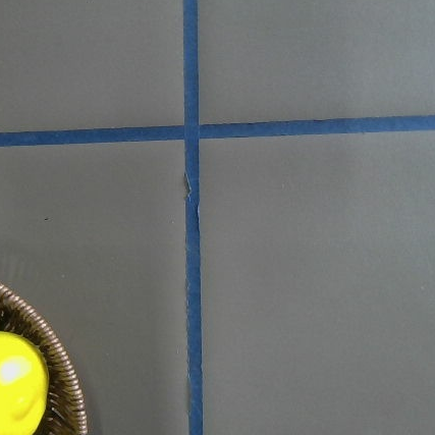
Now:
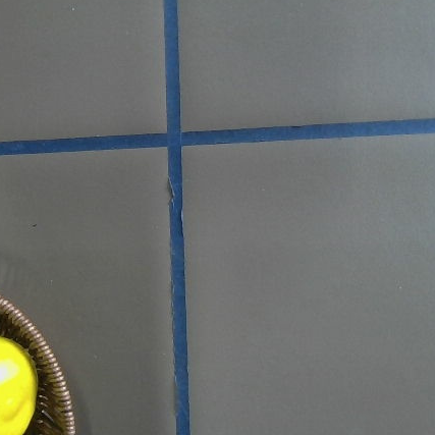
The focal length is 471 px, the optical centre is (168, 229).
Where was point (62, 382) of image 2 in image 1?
[74, 381]
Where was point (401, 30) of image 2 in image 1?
[430, 21]
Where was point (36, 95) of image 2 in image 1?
[49, 84]
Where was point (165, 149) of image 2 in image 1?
[182, 142]
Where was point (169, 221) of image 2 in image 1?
[185, 216]
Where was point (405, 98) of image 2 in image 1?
[432, 92]
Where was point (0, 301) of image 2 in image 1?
[11, 296]
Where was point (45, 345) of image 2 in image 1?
[57, 343]
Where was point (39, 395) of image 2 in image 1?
[49, 393]
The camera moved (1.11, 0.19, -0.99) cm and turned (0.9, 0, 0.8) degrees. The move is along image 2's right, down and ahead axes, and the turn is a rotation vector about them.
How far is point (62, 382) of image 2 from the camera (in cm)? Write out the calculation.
Match in image 1: (74, 381)
Lens distortion: small
Corrected for the turn = (74, 381) rotated by (-0.9, 0, -0.8) degrees = (76, 391)
Disparity in x = 76 - 62 = 14 px
Pixels from centre = 76 - 168 = -92 px
Depth = (focal length * move right - pixels from centre * move ahead) / disparity = (471 * 1.11 - (-92) * (-0.99)) / 14 = (522.81 - 91.08) / 14 = 431.73 / 14 = 30.8 cm
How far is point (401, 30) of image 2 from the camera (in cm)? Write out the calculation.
Match in image 1: (430, 21)
Lens distortion: small
Corrected for the turn = (430, 21) rotated by (-0.9, 0, -0.8) degrees = (425, 26)
Disparity in x = 425 - 401 = 24 px
Pixels from centre = 425 - 168 = 257 px
Depth = (focal length * move right - pixels from centre * move ahead) / disparity = (471 * 1.11 - 257 * (-0.99)) / 24 = (522.81 - (-254.43)) / 24 = 777.24 / 24 = 32.4 cm
